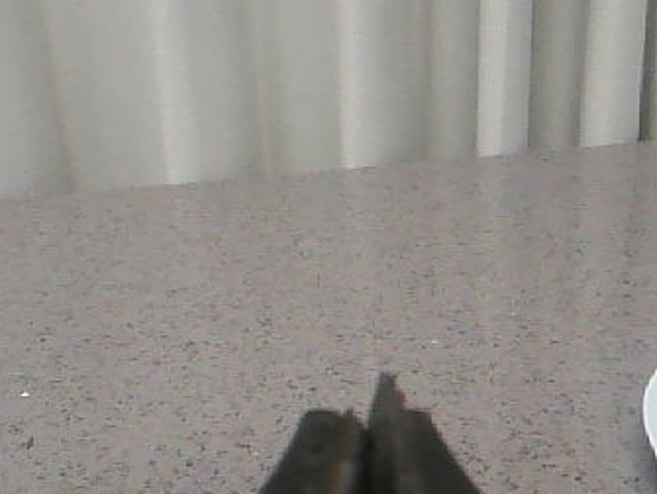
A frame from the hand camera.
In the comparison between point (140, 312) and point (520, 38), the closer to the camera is point (140, 312).
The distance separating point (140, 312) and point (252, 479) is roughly 17.1 cm.
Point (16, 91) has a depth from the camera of 70.2 cm.
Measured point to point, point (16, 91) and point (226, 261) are 22.9 cm apart.
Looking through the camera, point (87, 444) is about 42.1 cm away.
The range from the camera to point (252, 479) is 39.1 cm.
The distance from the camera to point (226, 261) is 59.1 cm.
